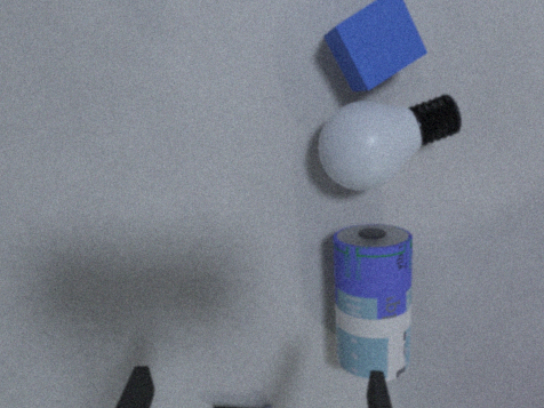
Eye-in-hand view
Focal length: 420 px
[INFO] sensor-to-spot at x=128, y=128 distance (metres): 0.178
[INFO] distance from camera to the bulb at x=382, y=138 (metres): 0.150
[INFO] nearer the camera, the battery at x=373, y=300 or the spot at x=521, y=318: battery at x=373, y=300
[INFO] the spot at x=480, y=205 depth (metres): 0.194
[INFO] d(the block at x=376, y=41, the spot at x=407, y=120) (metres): 0.030
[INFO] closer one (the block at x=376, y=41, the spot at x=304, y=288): block at x=376, y=41
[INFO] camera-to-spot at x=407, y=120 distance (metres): 0.157
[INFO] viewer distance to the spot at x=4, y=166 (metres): 0.179
